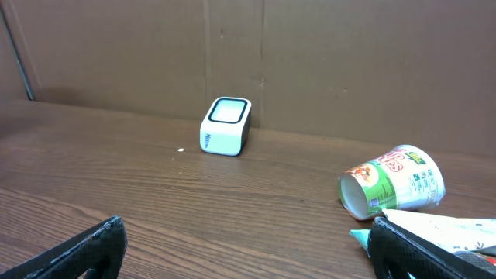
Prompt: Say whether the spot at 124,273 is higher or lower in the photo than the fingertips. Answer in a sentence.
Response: The spot at 124,273 is lower in the photo.

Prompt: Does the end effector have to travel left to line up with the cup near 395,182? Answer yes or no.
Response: No

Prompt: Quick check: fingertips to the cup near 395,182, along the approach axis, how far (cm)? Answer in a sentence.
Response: Along the gripper's pointing direction, the cup near 395,182 lies ahead of the fingertips by 20.5 centimetres.

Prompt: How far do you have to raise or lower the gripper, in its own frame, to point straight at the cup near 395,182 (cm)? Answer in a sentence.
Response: In gripper coordinates, the vertical correction needed to align with the cup near 395,182 is 11.8 centimetres down.

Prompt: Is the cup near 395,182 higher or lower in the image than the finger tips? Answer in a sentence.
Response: In the image, the cup near 395,182 appears higher than the finger tips.

